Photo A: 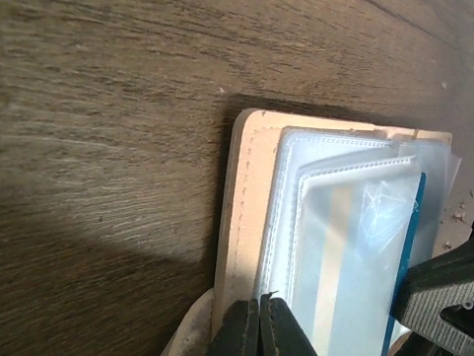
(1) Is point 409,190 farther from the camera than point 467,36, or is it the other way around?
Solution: Point 467,36.
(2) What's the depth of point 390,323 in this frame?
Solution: 14.7 centimeters.
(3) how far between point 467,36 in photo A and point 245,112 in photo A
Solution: 19.6 centimeters.
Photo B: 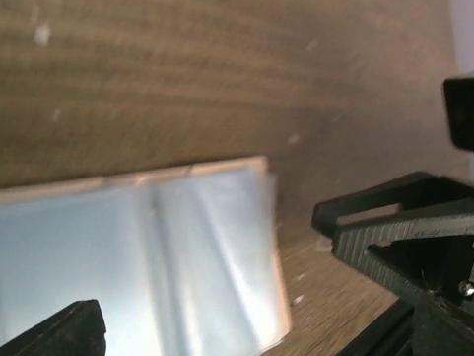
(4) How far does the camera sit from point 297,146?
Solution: 26.0 centimeters.
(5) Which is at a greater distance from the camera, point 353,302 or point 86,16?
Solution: Point 353,302.
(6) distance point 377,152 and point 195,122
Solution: 21.6 centimeters.
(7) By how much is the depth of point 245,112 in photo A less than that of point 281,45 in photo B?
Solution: 17.3 centimeters.
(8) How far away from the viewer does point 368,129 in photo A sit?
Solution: 11.9 centimeters.
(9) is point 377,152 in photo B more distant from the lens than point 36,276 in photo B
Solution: Yes.
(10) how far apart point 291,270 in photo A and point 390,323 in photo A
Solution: 7.2 centimeters.
